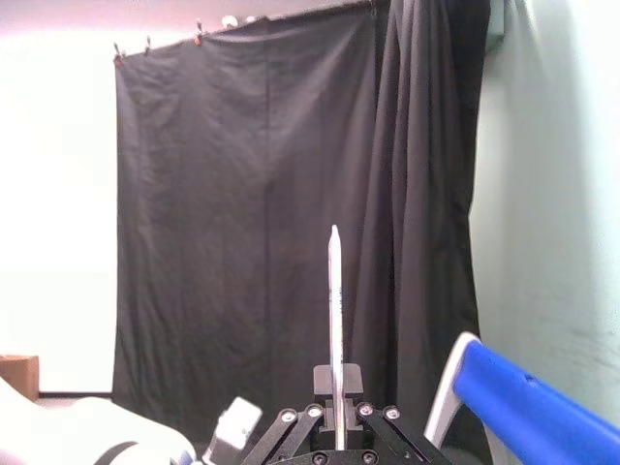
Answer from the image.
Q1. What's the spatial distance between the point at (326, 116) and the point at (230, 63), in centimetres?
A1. My estimate is 44.0 centimetres.

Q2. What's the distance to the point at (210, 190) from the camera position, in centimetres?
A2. The depth is 139.8 centimetres.

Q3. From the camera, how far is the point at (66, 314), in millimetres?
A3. Somewhere near 2228 millimetres.

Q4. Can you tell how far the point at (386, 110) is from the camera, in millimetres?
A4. 1079 millimetres.

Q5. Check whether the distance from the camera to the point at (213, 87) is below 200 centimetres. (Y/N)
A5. Y

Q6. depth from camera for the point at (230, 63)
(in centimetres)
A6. I'd estimate 138.8 centimetres.

